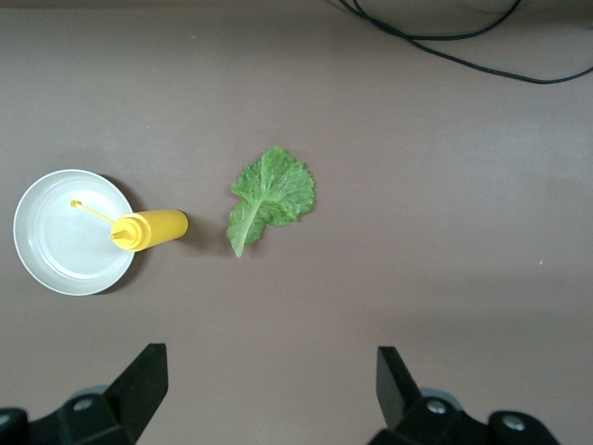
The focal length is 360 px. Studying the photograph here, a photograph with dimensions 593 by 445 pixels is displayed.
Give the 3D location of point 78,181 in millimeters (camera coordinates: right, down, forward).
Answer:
(-348, -67, 561)

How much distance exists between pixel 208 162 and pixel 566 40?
57.2 centimetres

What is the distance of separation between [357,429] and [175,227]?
436 mm

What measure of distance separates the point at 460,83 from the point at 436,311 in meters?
0.35

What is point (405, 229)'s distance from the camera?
560 mm

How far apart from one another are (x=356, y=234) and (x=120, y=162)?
392mm

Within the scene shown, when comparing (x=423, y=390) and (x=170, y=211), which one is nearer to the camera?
(x=170, y=211)

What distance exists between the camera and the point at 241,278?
1.890 ft

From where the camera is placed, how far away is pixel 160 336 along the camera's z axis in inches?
23.14

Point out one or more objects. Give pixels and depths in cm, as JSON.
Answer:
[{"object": "yellow squeeze bottle", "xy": [153, 229], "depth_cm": 44.9}, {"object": "ruffled green lettuce leaf", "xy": [271, 198], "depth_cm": 54.4}, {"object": "beige plate", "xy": [72, 232], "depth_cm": 57.5}]

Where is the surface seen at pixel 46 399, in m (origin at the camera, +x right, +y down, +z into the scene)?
(-0.428, 0.297, 0.603)

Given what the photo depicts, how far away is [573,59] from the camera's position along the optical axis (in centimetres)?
53.2

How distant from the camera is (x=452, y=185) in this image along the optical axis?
21.72 inches

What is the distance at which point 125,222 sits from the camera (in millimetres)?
426

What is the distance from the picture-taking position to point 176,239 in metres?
0.57

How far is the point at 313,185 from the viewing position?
55.9 centimetres
